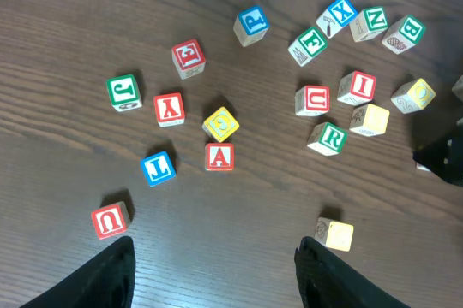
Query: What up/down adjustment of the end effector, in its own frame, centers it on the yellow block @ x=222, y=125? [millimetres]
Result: 36 millimetres down
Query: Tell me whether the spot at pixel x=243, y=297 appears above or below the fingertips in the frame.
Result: below
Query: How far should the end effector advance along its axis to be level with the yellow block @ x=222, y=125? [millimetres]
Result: 224 millimetres
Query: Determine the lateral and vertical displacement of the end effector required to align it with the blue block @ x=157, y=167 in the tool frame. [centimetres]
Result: 6.1 centimetres to the left, 7.3 centimetres down
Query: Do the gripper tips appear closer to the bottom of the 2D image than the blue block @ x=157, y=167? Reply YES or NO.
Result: YES
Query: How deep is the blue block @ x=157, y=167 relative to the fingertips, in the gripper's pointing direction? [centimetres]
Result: 19.3 centimetres
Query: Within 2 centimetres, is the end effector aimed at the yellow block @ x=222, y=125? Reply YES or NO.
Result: NO
